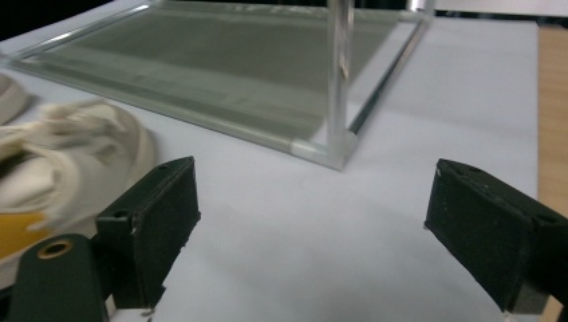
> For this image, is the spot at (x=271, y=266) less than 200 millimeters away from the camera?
yes
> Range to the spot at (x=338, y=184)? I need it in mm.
Somewhere near 174 millimeters.
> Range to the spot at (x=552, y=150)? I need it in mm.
Estimated at 186 millimeters.
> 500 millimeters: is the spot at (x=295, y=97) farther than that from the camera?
no
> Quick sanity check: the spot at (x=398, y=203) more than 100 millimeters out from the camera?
yes
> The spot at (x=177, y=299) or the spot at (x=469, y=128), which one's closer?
The nearer one is the spot at (x=177, y=299).
